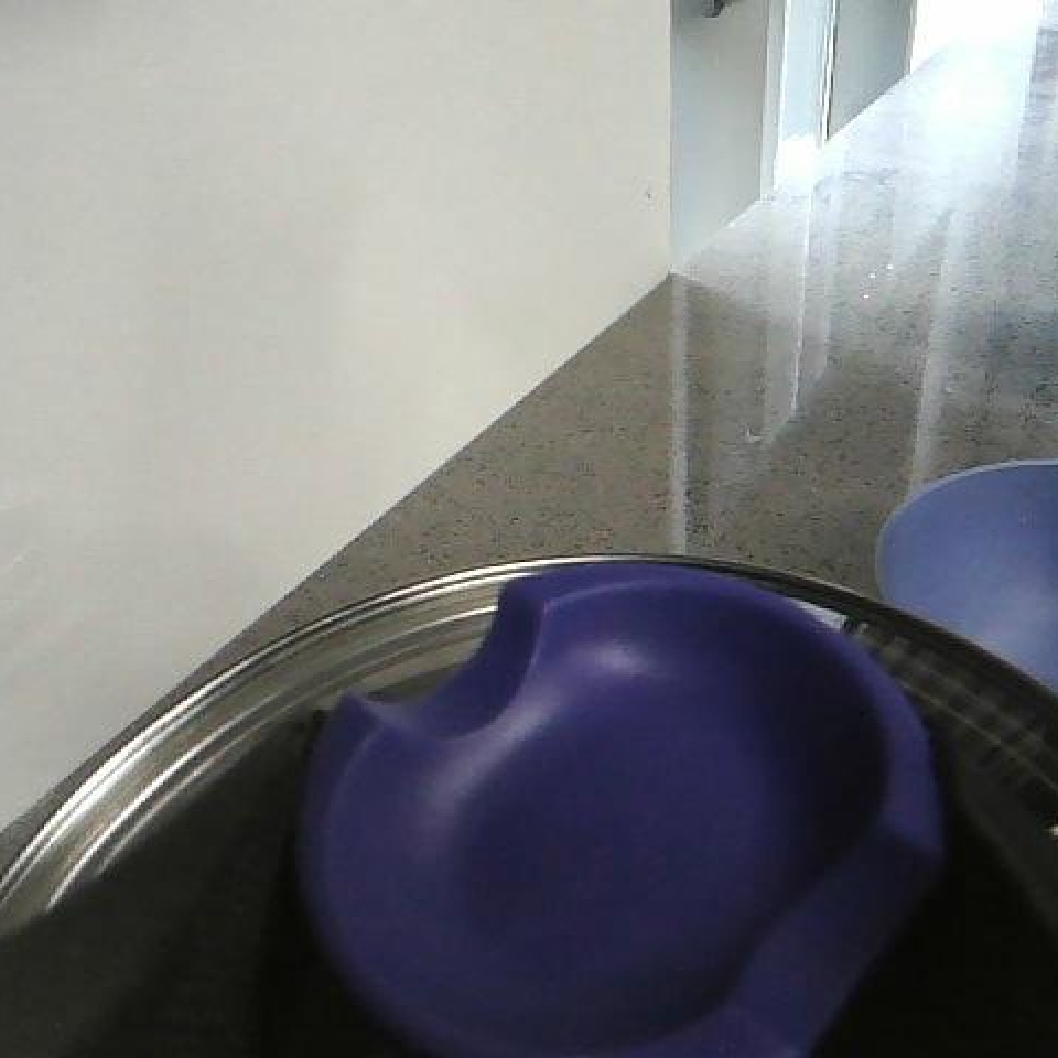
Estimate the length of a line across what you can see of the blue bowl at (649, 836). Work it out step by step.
Real size ≈ 5.7 cm
Edges: (303, 811), (937, 811)
Apparent size = 937 − 303 = 634 px
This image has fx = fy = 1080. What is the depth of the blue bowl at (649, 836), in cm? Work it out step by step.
Depth = focal length × real size ÷ apparent size = 1080 × 5.7 ÷ 634 = 9.7 cm
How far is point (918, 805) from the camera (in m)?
0.096
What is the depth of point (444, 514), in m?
0.494
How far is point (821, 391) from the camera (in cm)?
59.4
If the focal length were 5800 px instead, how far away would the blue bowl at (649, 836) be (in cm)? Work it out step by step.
Depth = focal length × real size ÷ apparent size = 5800 × 5.7 ÷ 634 = 52.1 cm
